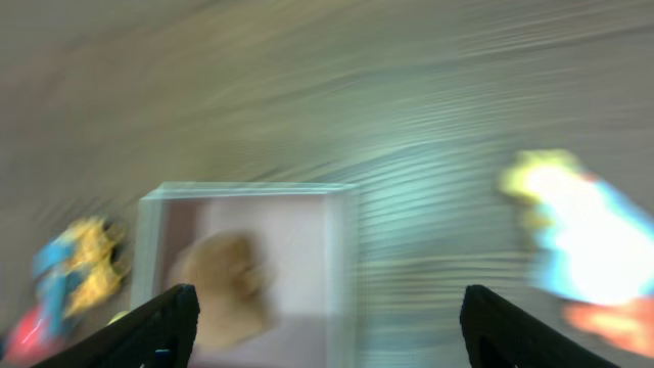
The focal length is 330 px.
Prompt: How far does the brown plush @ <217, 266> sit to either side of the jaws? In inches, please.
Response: 4.1 left

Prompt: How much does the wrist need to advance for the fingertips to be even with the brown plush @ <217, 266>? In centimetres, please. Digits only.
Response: 18.6

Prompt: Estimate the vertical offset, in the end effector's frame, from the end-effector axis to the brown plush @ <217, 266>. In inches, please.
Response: 5.4 down

